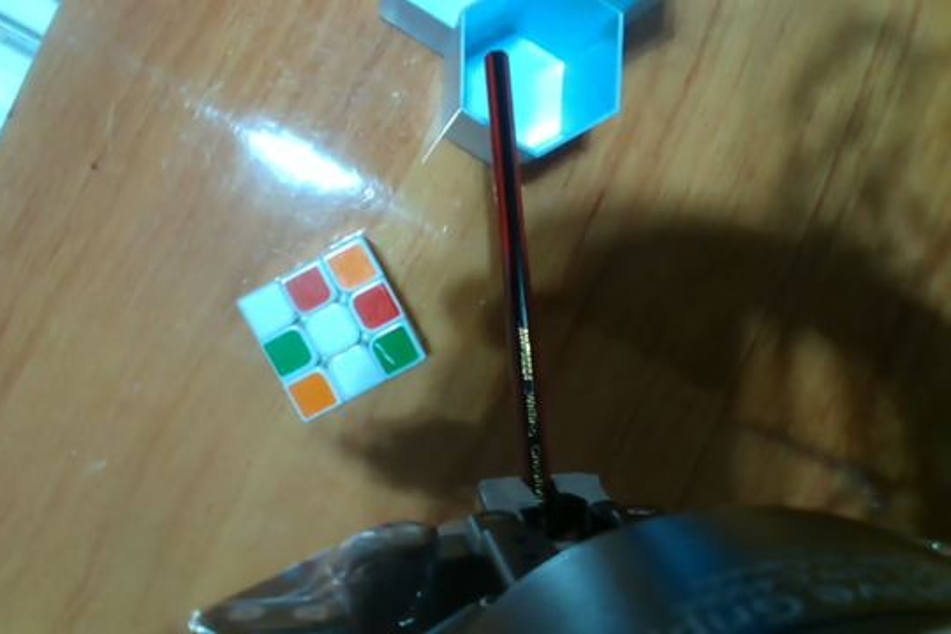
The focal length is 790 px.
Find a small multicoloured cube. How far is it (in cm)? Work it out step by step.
Pixel: (326, 319)
Edges: (298, 267), (366, 389)
Size in pixels = sqrt((366 - 298)^2 + (389 - 267)^2) = 140 px
True size: about 5.4 cm
Depth = focal length * true size / size in pixels = 790 * 5.4 / 140 = 30.5 cm
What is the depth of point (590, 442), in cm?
37.3
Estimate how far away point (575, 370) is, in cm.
36.9
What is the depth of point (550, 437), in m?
0.372
